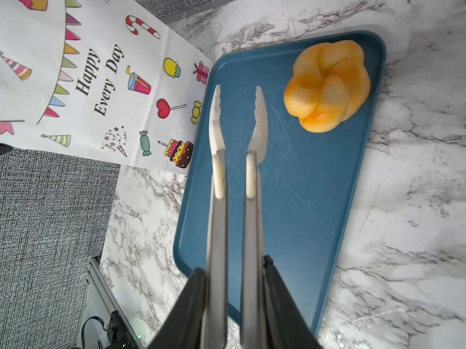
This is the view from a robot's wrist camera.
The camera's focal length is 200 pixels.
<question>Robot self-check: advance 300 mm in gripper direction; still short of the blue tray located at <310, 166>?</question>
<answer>No</answer>
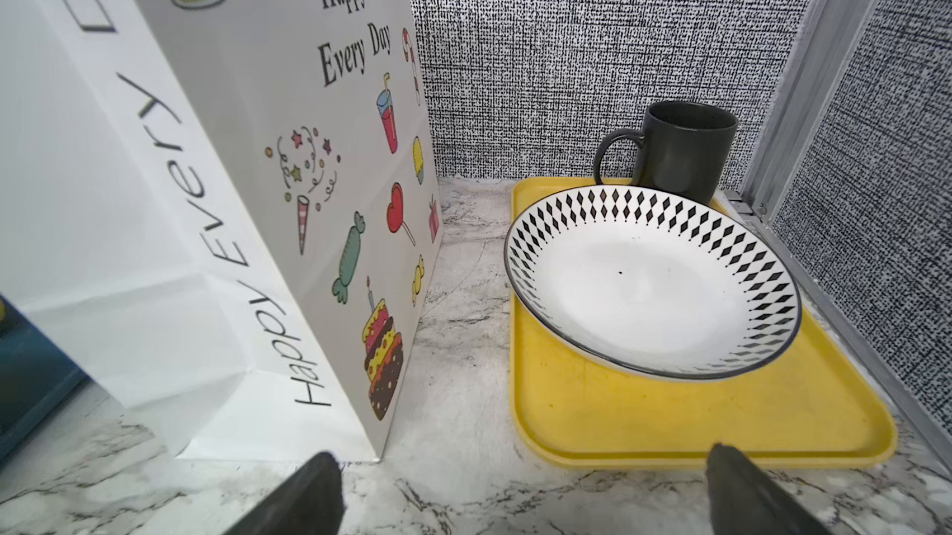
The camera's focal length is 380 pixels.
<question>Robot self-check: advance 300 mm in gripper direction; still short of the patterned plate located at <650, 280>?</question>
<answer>No</answer>
